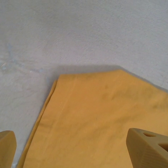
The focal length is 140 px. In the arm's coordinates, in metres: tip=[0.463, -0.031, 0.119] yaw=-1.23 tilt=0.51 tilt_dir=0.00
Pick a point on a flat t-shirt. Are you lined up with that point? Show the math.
Flat t-shirt: at (98, 117)
Spot straight below the gripper: (56, 111)
Offset right in the picture ~ 0.060 m
Offset up in the picture ~ -0.011 m
Picture right, in the arm's axes = (cos(yaw), sin(yaw)) = (cos(-1.23), sin(-1.23)) = (0.334, -0.942)
Picture up, in the arm's axes = (-sin(yaw), cos(yaw)) = (0.942, 0.334)
Move = offset right * picture right + offset up * picture up = 0.060 * (0.334, -0.942) + (-0.011) * (0.942, 0.334) = (0.010, -0.060) m
Goal = tip + move = (0.463, -0.031) + (0.010, -0.060) = (0.473, -0.091) m
Distance to move = sqrt(0.010**2 + (-0.060)**2) = 0.061 m
Lined up (within 0.02 m)? 0.061 >= 0.02, so no
